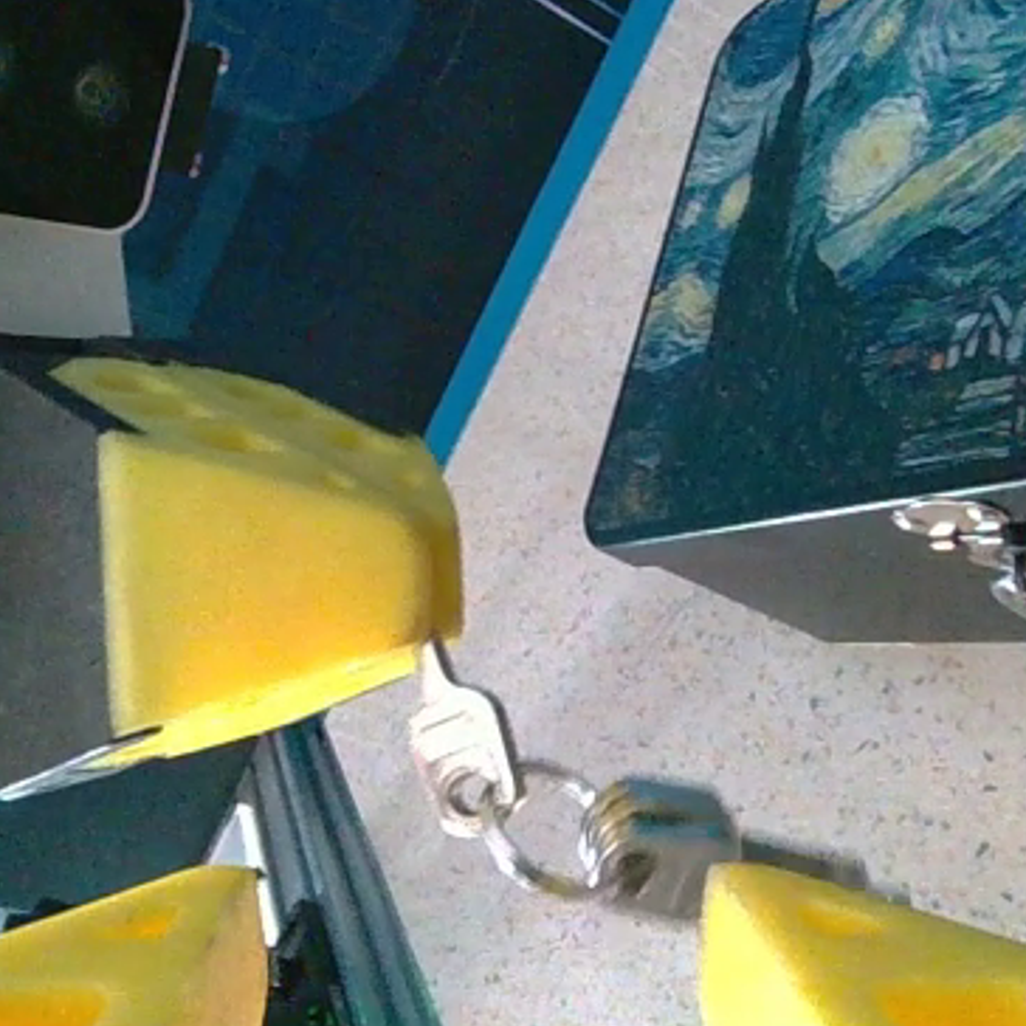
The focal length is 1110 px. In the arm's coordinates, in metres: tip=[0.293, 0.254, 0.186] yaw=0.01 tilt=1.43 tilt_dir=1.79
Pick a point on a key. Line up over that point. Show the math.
Key: at (452, 731)
Going straight down, the gripper lands: right of the image
Error right in the image ~ -0.012 m
Error up in the image ~ 0.029 m
Image right, in the arm's axes = (cos(yaw), sin(yaw)) = (cos(0.01), sin(0.01)) = (1.000, 0.010)
Image up, in the arm's axes = (-sin(yaw), cos(yaw)) = (-0.010, 1.000)
Move = error right * image right + error up * image up = -0.012 * (1.000, 0.010) + 0.029 * (-0.010, 1.000) = (-0.012, 0.029) m
Goal = tip + move = (0.293, 0.254) + (-0.012, 0.029) = (0.281, 0.283) m
Length of the move = sqrt((-0.012)**2 + 0.029**2) = 0.031 m
Lined up before moving (within 0.02 m)? 0.031 >= 0.02, so no
